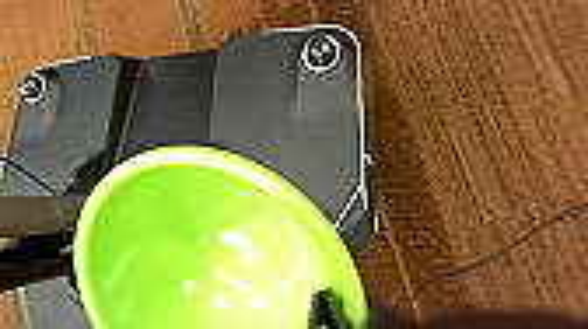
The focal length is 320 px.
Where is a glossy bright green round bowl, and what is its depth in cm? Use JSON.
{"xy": [208, 250], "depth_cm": 16.8}
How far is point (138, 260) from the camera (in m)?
0.153
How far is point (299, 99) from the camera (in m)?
0.451
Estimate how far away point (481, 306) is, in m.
0.625
